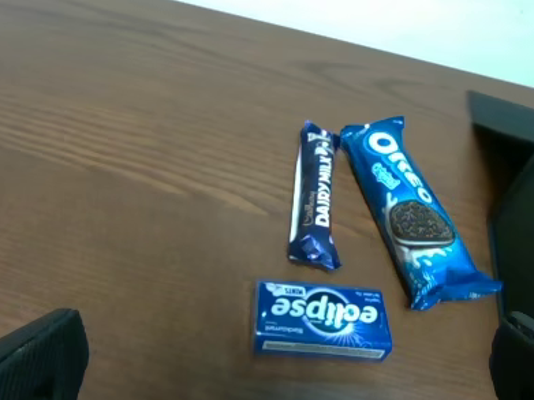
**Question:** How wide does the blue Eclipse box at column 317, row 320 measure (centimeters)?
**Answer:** 3.9cm.

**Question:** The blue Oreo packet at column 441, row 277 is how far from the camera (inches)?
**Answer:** 10.6in.

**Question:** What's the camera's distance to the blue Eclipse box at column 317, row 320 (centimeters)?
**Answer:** 24.6cm.

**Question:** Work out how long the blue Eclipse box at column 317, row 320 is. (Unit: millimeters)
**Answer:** 75mm.

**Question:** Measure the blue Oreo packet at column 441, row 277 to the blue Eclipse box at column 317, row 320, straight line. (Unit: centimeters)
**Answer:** 8.3cm.

